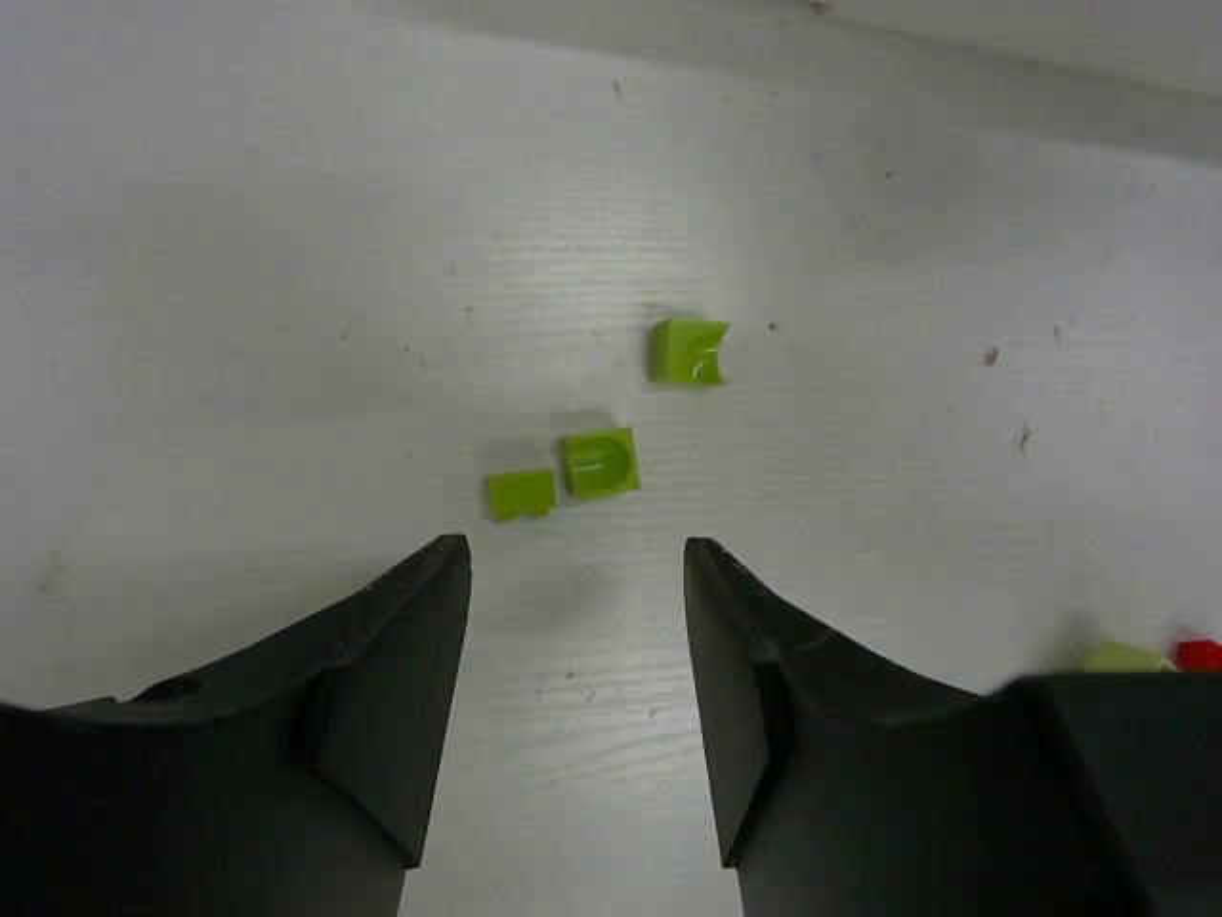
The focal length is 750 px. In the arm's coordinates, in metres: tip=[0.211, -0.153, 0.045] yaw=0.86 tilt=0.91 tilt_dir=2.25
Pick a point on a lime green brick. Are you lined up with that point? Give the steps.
Lime green brick: pixel (520, 495)
Spot straight below the gripper: (555, 533)
Offset right in the picture ≈ -0.008 m
Offset up in the picture ≈ 0.010 m
Picture right, in the arm's axes = (cos(yaw), sin(yaw)) = (cos(0.86), sin(0.86)) = (0.652, 0.758)
Picture up, in the arm's axes = (-sin(yaw), cos(yaw)) = (-0.758, 0.652)
Move = offset right × picture right + offset up × picture up = -0.008 × (0.652, 0.758) + 0.010 × (-0.758, 0.652) = (-0.013, 0.000) m
Goal = tip + move = (0.211, -0.153) + (-0.013, 0.000) = (0.198, -0.153) m
Distance to move = √((-0.013)² + 0.000²) = 0.013 m
Lined up (within 0.02 m)? 0.013 < 0.02, so yes
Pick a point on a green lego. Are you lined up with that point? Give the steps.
Green lego: pixel (684, 344)
Spot straight below the gripper: (555, 533)
Offset right in the picture ≈ 0.032 m
Offset up in the picture ≈ 0.047 m
Picture right, in the arm's axes = (cos(yaw), sin(yaw)) = (cos(0.86), sin(0.86)) = (0.652, 0.758)
Picture up, in the arm's axes = (-sin(yaw), cos(yaw)) = (-0.758, 0.652)
Move = offset right × picture right + offset up × picture up = 0.032 × (0.652, 0.758) + 0.047 × (-0.758, 0.652) = (-0.015, 0.055) m
Goal = tip + move = (0.211, -0.153) + (-0.015, 0.055) = (0.196, -0.098) m
Distance to move = √((-0.015)² + 0.055²) = 0.057 m
Lined up (within 0.02 m)? 0.057 ≥ 0.02, so no
